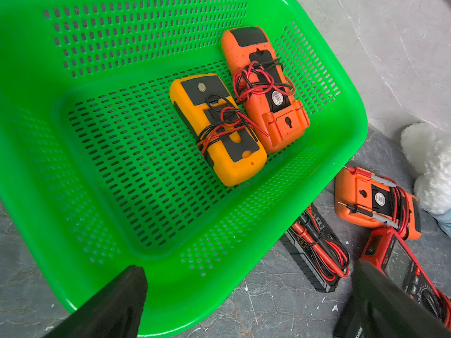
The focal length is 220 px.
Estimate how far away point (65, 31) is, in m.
0.195
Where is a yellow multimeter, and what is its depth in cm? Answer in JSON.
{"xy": [217, 128], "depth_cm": 24.8}
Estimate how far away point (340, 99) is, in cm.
33.2
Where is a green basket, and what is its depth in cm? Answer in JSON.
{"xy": [36, 101], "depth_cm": 19.9}
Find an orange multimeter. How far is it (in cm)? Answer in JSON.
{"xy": [264, 87], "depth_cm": 29.4}
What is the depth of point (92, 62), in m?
0.231
